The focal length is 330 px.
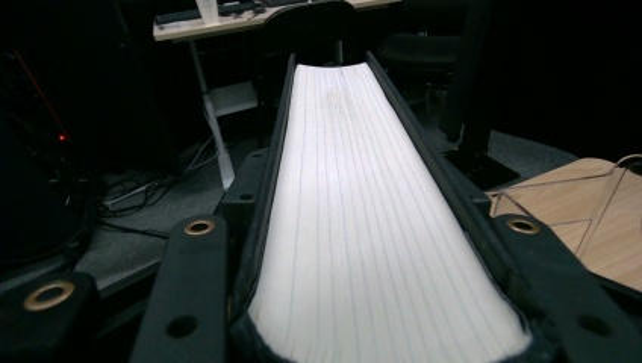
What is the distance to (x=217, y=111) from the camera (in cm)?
172.1

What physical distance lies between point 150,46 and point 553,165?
1.876 metres

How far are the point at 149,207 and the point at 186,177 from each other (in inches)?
10.20

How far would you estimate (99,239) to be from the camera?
139.2cm

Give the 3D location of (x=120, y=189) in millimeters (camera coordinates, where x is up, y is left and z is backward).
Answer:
(-41, 1029, -1677)

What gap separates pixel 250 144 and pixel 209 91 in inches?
15.66

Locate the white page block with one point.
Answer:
(362, 220)

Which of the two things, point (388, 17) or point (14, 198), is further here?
point (388, 17)

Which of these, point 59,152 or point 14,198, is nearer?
point 14,198

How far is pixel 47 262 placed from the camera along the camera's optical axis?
4.155ft

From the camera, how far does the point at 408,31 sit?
6.847ft

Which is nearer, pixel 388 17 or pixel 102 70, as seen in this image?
pixel 102 70

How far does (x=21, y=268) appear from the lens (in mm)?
1236

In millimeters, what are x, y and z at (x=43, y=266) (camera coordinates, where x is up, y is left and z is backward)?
(-327, 1068, -1253)

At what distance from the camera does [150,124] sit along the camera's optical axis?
1.391 meters

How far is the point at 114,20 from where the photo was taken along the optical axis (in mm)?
1139

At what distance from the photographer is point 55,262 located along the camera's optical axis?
1269 millimetres

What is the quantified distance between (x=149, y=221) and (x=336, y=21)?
119.7 centimetres
